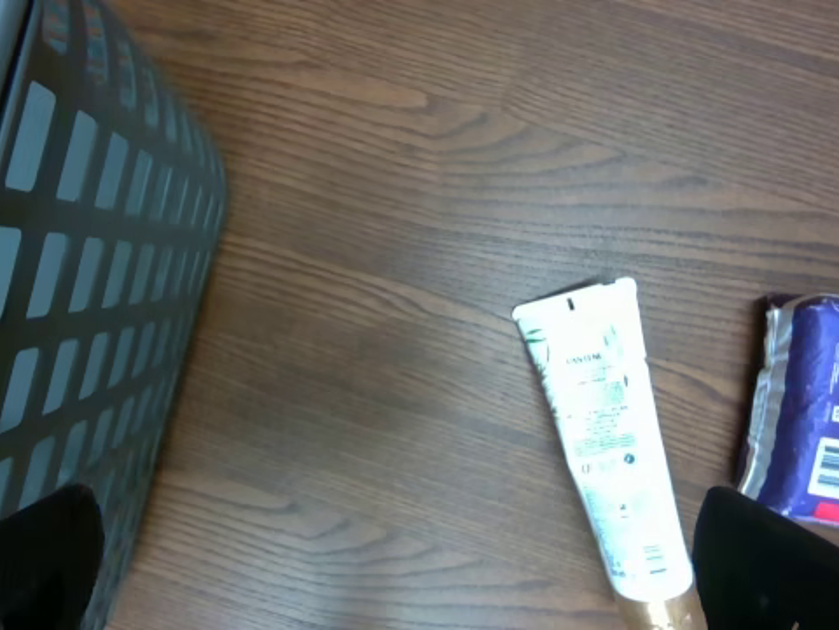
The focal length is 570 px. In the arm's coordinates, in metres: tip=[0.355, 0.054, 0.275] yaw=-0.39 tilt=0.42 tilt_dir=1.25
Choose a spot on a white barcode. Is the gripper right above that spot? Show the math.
White barcode: pixel (834, 448)
Going straight down, the gripper lands at: (398, 353)
Offset right in the picture ≈ 0.246 m
Offset up in the picture ≈ -0.044 m
Picture right, in the arm's axes = (cos(yaw), sin(yaw)) = (cos(-0.39), sin(-0.39)) = (0.925, -0.380)
Picture up, in the arm's axes = (-sin(yaw), cos(yaw)) = (0.380, 0.925)
Move = offset right × picture right + offset up × picture up = 0.246 × (0.925, -0.380) + (-0.044) × (0.380, 0.925) = (0.211, -0.134) m
New position = tip + move = (0.355, 0.054) + (0.211, -0.134) = (0.566, -0.080) m
Length of the move = √(0.211² + (-0.134)²) = 0.250 m
Lined up (within 0.02 m)? 0.250 ≥ 0.02, so no
